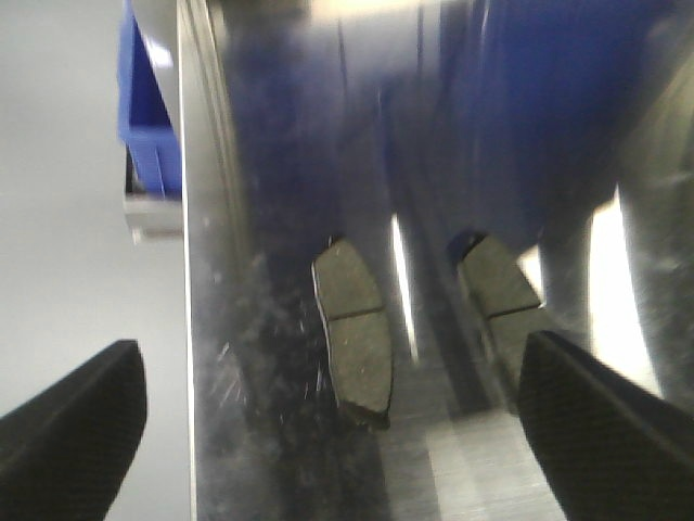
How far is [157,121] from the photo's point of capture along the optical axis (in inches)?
31.66

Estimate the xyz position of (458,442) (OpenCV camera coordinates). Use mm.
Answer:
(60, 100, 262)

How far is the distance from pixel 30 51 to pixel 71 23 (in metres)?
0.150

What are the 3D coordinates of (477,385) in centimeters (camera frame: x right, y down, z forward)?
(7.4, 7.7, 27.9)

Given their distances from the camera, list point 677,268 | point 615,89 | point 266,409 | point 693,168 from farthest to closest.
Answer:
point 615,89 > point 693,168 > point 677,268 > point 266,409

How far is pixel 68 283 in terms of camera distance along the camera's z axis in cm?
112.0

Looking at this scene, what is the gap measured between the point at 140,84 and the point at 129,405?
0.758m

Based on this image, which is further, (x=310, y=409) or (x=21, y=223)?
(x=21, y=223)

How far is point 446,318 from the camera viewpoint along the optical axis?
29.9cm

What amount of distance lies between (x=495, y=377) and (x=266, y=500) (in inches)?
5.11

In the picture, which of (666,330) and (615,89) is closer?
(666,330)

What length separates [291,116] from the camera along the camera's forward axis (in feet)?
1.233

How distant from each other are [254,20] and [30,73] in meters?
1.294

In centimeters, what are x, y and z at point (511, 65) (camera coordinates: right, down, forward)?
(13.5, -13.1, 41.2)

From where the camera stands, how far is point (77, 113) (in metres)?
1.378

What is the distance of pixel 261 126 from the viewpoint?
1.215 feet

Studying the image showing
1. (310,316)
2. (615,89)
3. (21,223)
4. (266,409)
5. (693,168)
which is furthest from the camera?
(21,223)

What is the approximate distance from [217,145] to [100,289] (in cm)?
87.5

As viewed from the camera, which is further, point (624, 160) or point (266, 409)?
point (624, 160)

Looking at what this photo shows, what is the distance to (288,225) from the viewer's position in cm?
32.9

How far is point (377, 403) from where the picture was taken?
10.55 inches

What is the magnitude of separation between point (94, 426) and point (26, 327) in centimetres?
113.8

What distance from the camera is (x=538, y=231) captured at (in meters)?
0.331
